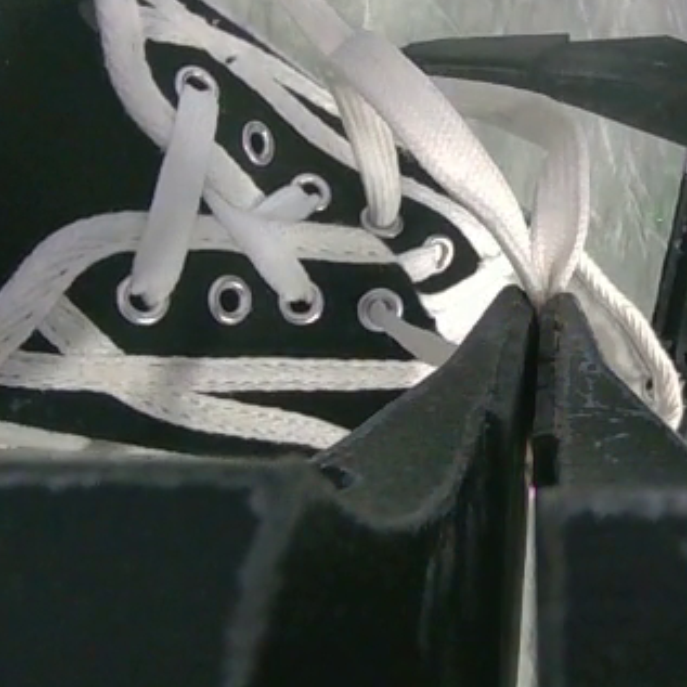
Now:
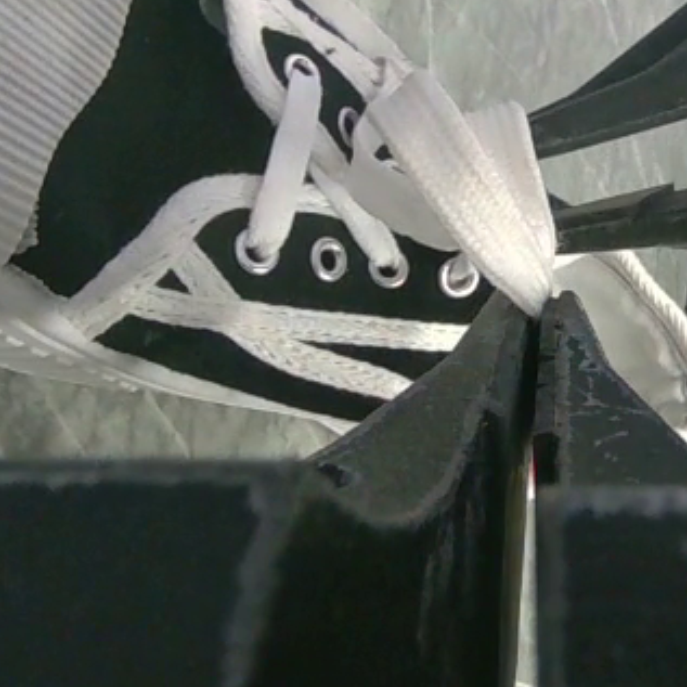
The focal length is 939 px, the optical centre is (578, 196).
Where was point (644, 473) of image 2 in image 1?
on the gripper
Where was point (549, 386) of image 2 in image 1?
on the gripper
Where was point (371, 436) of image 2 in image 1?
on the gripper
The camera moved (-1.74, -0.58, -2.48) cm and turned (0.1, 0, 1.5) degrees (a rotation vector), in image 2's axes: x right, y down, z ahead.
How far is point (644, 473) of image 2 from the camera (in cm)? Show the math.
Same point in image 1: it moves with the camera, so can't triangulate
Depth ~ 7.9 cm
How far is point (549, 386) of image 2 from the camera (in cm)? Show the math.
Same point in image 1: it moves with the camera, so can't triangulate
Depth ~ 10.2 cm
